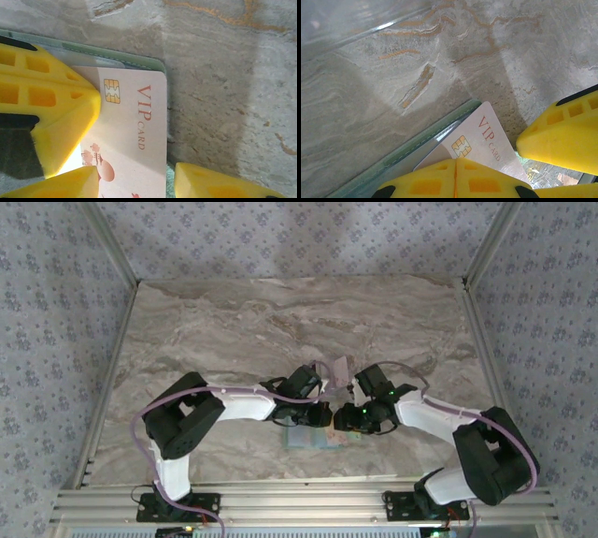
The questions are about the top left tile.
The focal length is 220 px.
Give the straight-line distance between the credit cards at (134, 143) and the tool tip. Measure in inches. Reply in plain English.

Around 0.6in to the credit cards at (134, 143).

